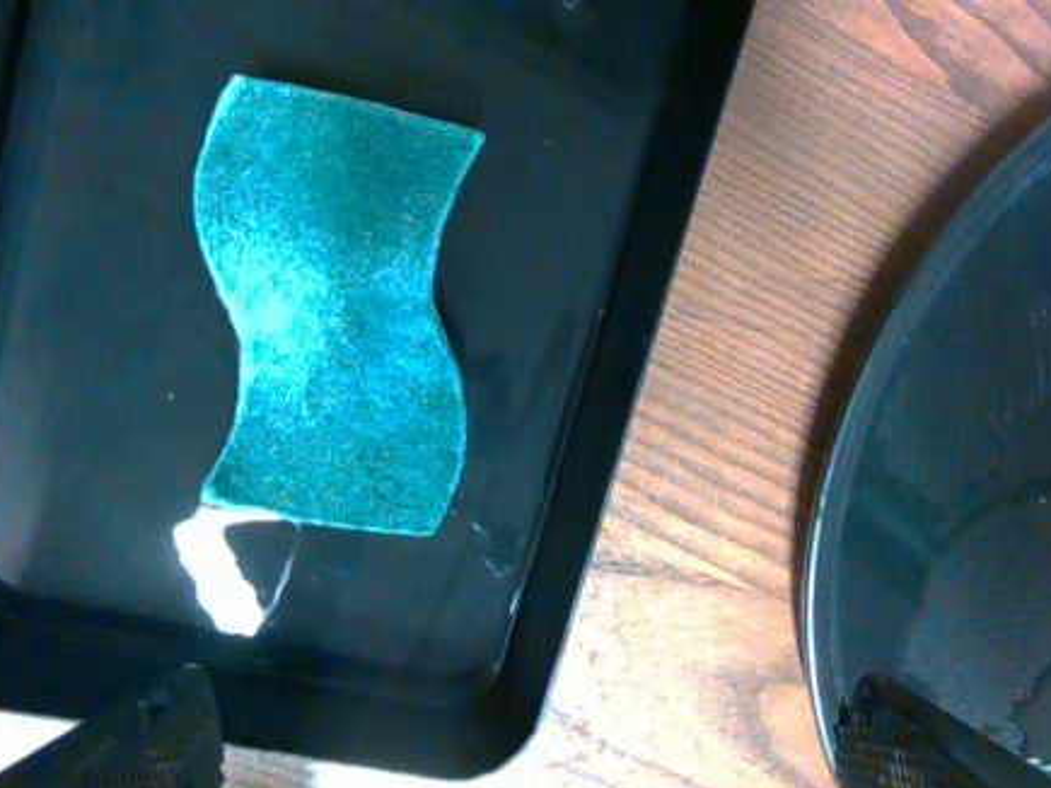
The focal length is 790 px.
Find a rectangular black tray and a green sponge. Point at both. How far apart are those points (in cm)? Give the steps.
Rectangular black tray: pixel (44, 383), depth ≈ 22.2 cm
Green sponge: pixel (334, 170), depth ≈ 20.4 cm
Gap across the image ≈ 10.3 cm
Depth gap = 22.2 - 20.4 = 1.8 cm
Distance = √(gap across the image² + depth gap²) = √(10.3² + 1.8²) = 10.5 cm
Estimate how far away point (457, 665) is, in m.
0.26
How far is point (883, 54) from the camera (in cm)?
25.1
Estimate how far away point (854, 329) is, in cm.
26.8
